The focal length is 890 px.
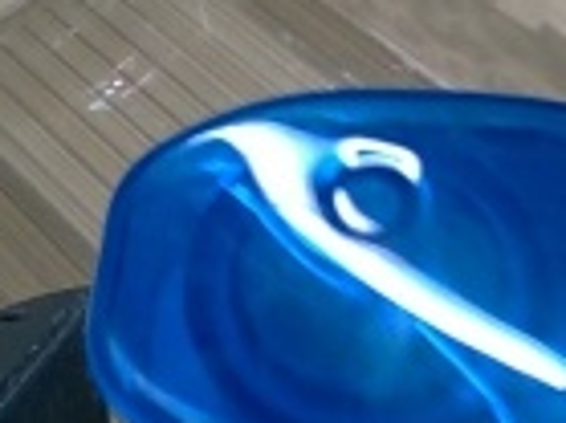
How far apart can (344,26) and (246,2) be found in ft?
0.11

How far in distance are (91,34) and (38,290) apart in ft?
0.30

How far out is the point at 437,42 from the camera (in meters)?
0.27

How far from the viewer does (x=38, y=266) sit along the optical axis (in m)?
0.26

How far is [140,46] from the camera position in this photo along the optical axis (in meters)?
0.30

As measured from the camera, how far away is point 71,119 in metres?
0.28

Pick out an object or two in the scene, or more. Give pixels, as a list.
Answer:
- blue-lidded container (388, 290)

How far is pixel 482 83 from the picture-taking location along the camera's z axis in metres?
0.27

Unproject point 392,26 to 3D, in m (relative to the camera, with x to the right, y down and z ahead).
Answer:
(0.036, -0.059, 0.285)

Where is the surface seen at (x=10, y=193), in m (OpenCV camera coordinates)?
(-0.081, -0.005, 0.273)

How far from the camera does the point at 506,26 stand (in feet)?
0.79

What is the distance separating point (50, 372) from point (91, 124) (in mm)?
209

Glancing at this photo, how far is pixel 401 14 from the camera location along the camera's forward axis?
27.8cm

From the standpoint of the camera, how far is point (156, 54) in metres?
0.29
